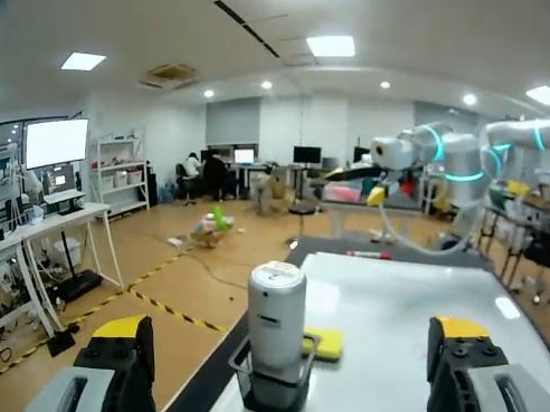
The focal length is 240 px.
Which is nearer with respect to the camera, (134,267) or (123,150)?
(134,267)

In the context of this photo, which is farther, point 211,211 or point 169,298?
point 211,211

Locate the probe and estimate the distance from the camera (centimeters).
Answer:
(275, 316), 16.9 centimeters

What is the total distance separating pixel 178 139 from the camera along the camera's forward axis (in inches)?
201.95

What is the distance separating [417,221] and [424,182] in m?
1.05

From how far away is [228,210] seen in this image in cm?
434.3

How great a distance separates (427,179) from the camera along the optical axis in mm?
4114

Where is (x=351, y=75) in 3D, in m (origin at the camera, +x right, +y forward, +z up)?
(1.293, 3.563, 2.329)

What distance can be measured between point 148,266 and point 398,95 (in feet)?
17.18

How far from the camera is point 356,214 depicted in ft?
12.43

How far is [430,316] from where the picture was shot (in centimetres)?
36.3

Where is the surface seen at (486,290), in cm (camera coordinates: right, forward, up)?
(54.8, 40.1, -21.6)

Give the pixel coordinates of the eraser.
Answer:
[324,345]

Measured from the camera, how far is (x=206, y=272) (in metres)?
2.08

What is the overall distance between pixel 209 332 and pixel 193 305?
0.33 metres

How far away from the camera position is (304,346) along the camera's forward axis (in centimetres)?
23.1

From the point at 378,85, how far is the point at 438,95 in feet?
4.32

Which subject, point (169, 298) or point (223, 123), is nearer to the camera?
point (169, 298)

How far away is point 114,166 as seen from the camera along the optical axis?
11.787 feet
